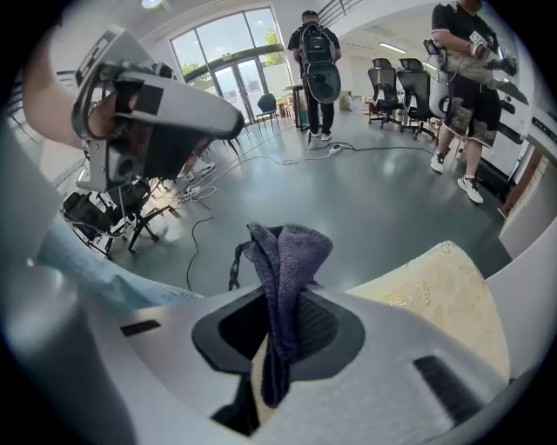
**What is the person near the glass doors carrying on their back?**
They are wearing what looks like a dark backpack.

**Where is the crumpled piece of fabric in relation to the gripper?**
Between the gripper's jaws

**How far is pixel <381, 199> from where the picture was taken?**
68.4 centimetres

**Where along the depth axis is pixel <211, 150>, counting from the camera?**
280.2 centimetres

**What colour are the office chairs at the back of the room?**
The office chairs at the back are black.

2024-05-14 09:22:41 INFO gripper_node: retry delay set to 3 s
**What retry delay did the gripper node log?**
The gripper node logged a retry delay of 3 s.

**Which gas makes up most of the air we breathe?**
Nitrogen

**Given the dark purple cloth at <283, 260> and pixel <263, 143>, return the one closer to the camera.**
the dark purple cloth at <283, 260>

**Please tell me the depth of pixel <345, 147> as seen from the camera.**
124.7 centimetres

